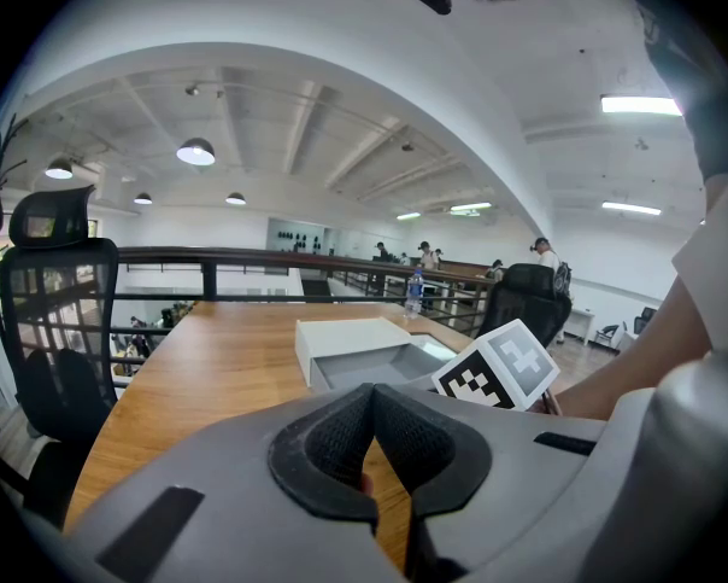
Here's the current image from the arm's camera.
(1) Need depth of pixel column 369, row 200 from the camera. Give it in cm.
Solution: 624.0 cm
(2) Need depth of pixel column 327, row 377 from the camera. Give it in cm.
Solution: 33.2 cm
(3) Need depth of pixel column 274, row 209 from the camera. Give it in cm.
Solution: 523.3 cm
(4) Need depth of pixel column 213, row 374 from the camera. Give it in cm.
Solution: 27.8 cm
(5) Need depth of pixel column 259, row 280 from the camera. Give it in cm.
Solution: 525.2 cm
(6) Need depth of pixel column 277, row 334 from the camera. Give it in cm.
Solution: 49.4 cm
